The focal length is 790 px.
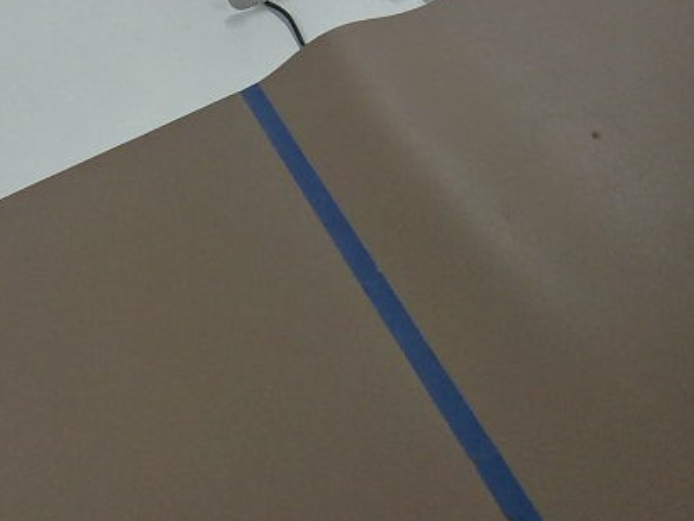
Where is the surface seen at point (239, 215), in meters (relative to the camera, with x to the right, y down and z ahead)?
(-0.048, -0.020, 0.352)

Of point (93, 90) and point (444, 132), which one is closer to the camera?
point (444, 132)

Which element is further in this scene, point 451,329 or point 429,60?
point 429,60

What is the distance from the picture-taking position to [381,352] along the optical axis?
311 millimetres

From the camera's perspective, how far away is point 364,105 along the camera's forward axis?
37.6 cm

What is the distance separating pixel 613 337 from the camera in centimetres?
30.4

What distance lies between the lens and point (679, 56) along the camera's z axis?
0.372 metres

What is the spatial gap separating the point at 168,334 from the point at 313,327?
6.1 centimetres

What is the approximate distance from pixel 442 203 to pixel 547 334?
0.073 metres

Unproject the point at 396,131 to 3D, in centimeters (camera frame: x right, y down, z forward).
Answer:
(2.3, -6.0, 36.5)

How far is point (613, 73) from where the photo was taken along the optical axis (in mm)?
371

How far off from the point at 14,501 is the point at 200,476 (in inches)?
2.84

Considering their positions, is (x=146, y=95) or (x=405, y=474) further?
(x=146, y=95)

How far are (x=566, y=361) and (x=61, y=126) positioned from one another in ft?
1.278

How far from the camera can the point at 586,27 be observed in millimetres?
388

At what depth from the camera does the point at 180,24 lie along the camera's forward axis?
580 millimetres

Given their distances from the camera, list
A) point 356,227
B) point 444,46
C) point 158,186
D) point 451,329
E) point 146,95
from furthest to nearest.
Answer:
point 146,95 > point 444,46 > point 158,186 > point 356,227 > point 451,329

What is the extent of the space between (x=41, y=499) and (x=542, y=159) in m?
0.248

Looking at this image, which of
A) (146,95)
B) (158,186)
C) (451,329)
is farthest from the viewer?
(146,95)

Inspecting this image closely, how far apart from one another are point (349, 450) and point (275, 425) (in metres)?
0.030

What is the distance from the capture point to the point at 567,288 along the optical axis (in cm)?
31.6

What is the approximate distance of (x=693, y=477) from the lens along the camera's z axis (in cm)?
27.5

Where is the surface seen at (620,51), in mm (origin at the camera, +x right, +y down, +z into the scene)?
(130, -100, 377)
